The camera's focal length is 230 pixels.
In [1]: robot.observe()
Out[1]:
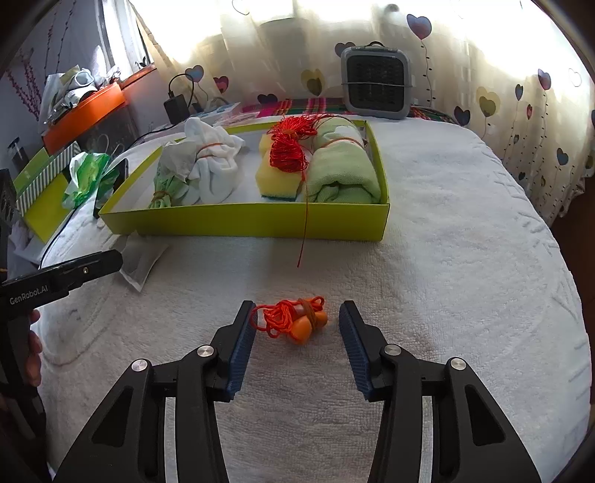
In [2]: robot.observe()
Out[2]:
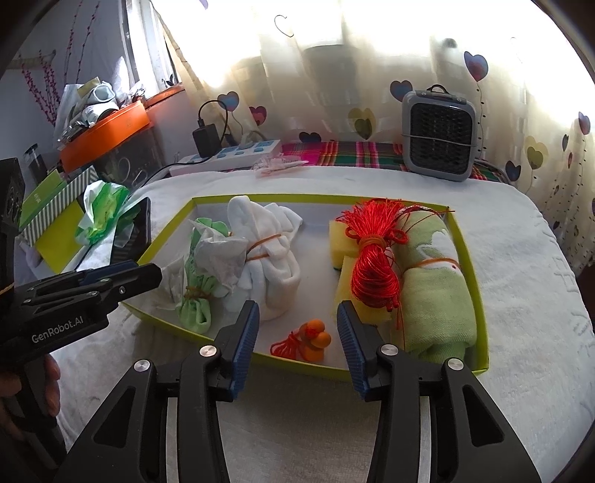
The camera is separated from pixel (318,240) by 20.9 centimeters.
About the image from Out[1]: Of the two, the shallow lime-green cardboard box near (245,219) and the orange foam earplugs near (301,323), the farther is the shallow lime-green cardboard box.
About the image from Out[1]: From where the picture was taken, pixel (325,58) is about 35.5 centimeters away.
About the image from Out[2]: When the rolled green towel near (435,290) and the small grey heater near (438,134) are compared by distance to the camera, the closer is the rolled green towel.
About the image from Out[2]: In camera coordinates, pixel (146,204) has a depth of 31.4 centimeters.
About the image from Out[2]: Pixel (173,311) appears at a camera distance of 17.7 centimeters.
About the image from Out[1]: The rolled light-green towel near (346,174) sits 13.6 centimeters from the camera.
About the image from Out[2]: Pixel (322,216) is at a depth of 21.7 centimeters.
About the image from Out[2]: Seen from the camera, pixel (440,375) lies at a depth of 6.1 centimeters.
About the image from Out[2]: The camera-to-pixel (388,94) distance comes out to 32.5 centimeters.
